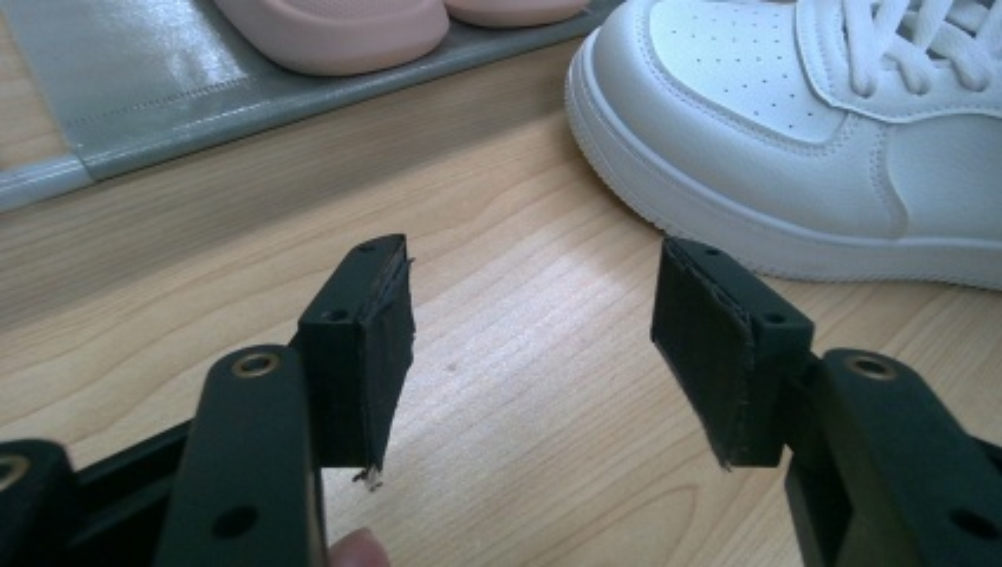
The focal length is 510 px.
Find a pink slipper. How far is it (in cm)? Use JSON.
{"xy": [322, 36], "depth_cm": 19.8}
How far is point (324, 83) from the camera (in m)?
0.21
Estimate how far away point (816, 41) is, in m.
0.19
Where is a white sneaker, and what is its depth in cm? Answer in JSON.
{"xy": [788, 124], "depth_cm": 18.3}
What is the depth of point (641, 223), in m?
0.22
